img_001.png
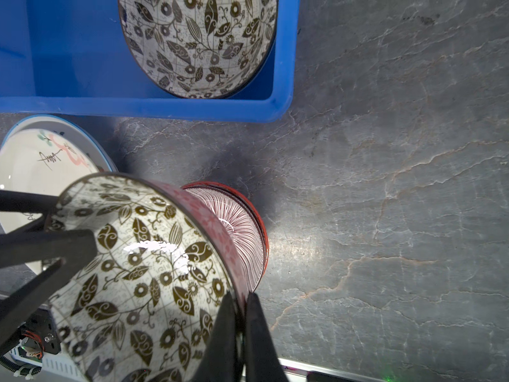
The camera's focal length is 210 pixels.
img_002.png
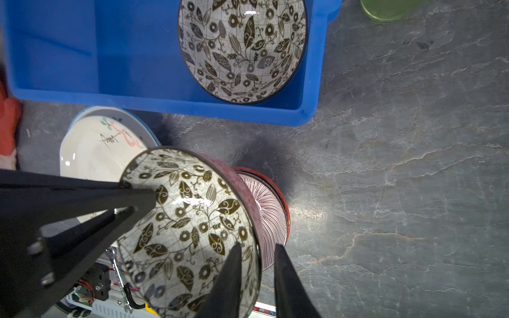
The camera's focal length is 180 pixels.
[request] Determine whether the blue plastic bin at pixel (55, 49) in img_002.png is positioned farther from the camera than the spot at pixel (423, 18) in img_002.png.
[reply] yes
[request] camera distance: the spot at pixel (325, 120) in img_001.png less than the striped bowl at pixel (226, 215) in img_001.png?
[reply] no
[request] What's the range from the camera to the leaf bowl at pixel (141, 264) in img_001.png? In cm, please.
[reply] 14.6 cm.
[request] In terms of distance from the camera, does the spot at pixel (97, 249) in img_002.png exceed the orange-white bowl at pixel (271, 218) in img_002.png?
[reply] no
